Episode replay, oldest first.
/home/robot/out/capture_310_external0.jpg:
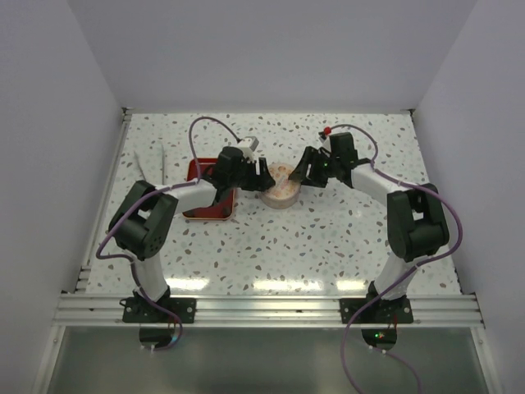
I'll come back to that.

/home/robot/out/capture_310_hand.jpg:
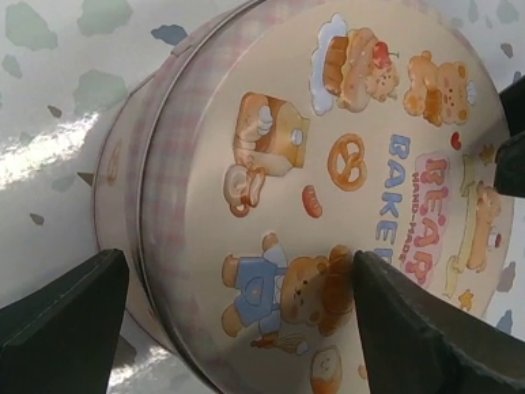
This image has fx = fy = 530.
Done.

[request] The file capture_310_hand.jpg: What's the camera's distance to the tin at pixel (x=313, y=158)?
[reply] The tin at pixel (x=313, y=158) sits about 14.2 cm away.
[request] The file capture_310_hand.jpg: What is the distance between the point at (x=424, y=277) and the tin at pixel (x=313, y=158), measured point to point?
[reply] 5.8 cm or so.
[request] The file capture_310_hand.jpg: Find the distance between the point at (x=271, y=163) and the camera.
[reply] Somewhere near 13.5 cm.
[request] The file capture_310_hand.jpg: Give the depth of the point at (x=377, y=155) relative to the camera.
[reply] I'd estimate 15.4 cm.
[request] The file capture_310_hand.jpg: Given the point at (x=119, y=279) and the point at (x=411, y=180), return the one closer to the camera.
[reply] The closer one is the point at (x=119, y=279).
